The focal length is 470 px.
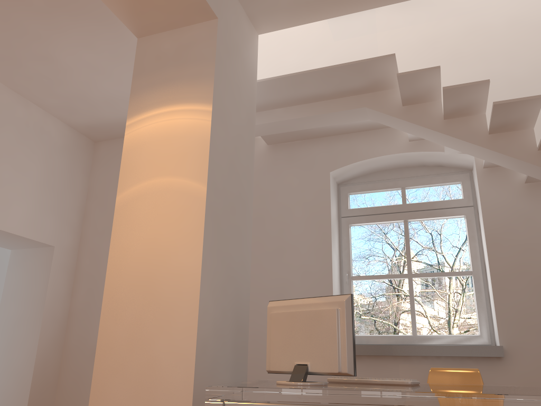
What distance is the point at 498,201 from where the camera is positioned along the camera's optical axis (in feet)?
13.0

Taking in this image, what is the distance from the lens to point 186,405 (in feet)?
7.68

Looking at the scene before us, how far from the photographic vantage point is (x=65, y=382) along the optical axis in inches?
191

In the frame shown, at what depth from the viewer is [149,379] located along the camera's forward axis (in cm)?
245

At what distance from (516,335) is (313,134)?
2.49 metres

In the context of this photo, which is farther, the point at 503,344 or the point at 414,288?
the point at 414,288

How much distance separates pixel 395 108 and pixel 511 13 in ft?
5.73

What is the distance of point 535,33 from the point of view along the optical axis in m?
4.31

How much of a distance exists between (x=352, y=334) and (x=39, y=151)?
412 centimetres

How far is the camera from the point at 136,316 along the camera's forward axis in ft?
8.53

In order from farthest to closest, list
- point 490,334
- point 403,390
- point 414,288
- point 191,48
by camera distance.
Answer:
point 414,288
point 490,334
point 191,48
point 403,390

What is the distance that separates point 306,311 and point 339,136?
2.66 m

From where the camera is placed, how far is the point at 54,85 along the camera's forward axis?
4617 mm

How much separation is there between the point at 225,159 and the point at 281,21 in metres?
1.39

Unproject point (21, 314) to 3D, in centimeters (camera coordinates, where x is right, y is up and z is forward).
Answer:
(-260, -116, 490)

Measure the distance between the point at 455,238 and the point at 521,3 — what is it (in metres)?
2.81

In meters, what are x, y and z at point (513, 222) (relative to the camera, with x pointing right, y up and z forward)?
(2.01, -0.16, 3.87)

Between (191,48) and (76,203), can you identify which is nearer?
(191,48)

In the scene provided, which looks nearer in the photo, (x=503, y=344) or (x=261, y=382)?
(x=261, y=382)

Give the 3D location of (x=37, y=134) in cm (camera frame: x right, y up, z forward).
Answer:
(-247, 73, 495)

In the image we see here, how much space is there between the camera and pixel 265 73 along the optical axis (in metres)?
5.23

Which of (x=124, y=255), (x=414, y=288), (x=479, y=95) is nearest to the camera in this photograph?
(x=124, y=255)

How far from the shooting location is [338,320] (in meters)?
2.23
